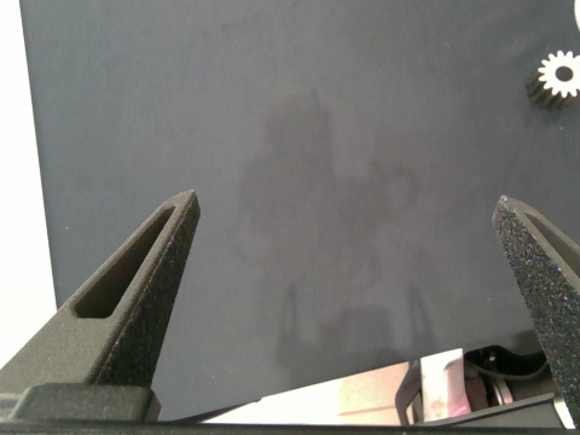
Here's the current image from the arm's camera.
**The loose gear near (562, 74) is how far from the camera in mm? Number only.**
322

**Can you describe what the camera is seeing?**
Two dark gripper fingers reach in from the left and right over a dark, flat surface with a faint shadow on it. A small white toothed gear sits near the upper right, with part of another pale object at the edge above it. Along the bottom there is a light tan area and some pinkish and black items, and a bright white strip runs down the left side.

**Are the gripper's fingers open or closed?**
The gripper's fingers are open, with a wide gap between them.

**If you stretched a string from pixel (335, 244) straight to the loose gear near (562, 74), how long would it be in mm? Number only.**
246

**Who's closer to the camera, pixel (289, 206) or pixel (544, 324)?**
pixel (544, 324)

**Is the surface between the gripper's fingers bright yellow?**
No, the surface between the fingers is dark grey.

